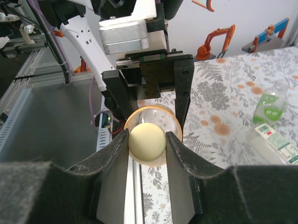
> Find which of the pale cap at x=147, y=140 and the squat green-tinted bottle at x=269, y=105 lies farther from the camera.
the squat green-tinted bottle
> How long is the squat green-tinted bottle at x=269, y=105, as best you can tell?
120 mm
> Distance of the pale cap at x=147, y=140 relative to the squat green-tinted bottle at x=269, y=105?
450 mm
